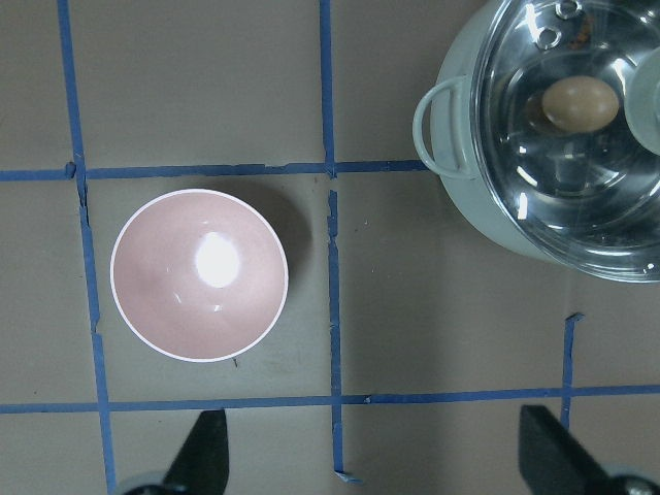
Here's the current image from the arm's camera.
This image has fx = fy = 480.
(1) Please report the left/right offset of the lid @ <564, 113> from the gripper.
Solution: right: 14 centimeters
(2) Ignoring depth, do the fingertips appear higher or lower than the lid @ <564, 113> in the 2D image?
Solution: lower
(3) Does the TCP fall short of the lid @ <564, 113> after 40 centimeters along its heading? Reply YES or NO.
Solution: NO
